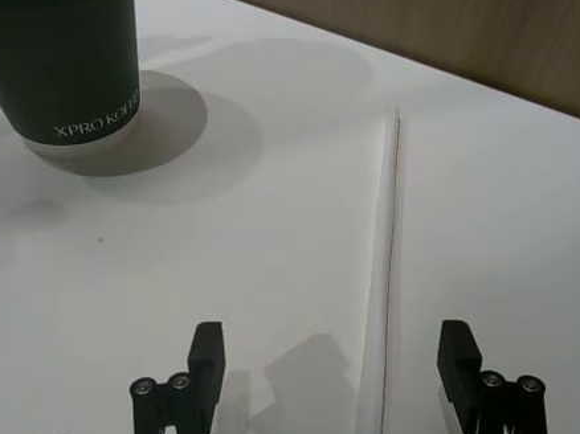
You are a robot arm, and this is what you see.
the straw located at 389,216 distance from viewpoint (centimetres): 25.7
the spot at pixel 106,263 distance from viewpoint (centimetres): 22.8
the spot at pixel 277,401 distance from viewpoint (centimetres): 19.2
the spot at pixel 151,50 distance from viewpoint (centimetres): 34.2
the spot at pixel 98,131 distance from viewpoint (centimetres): 26.0
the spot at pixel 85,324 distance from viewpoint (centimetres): 20.8
